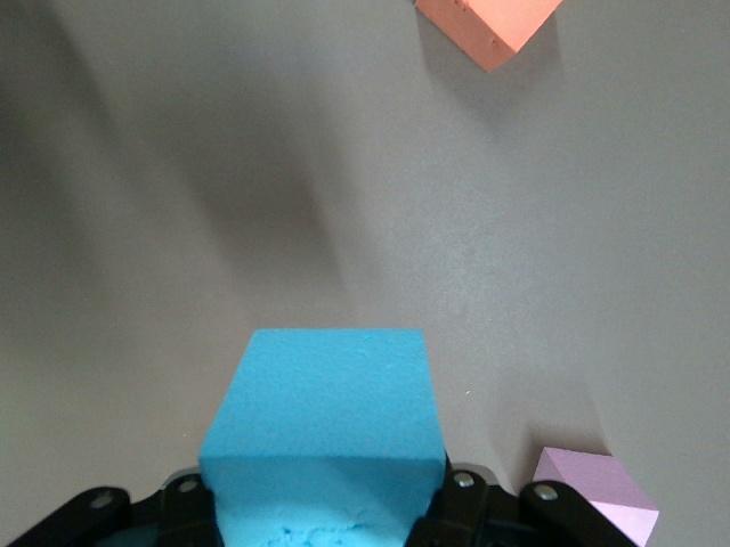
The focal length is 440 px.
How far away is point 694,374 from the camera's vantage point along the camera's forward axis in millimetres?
336

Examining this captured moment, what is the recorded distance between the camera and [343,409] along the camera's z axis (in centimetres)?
11.9

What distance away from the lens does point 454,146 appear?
0.29m

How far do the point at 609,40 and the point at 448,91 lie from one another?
106 mm

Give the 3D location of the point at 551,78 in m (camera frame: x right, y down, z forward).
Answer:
(0.119, -0.128, 0.283)

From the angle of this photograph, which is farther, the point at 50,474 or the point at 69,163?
the point at 50,474

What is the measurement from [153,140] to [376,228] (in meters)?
0.16

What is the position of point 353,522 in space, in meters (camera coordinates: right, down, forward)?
(-0.004, 0.062, 0.109)

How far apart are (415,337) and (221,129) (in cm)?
21.4

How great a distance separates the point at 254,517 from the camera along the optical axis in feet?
0.36

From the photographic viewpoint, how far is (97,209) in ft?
0.99

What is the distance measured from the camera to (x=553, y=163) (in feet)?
0.97

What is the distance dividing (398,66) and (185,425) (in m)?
0.31

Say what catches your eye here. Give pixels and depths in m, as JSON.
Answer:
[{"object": "light blue block", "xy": [325, 416], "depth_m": 0.116}]

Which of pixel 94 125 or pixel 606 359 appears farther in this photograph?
pixel 606 359

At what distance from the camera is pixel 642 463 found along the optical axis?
0.36m

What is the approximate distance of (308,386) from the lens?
12.7cm

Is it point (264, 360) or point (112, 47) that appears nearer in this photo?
point (264, 360)
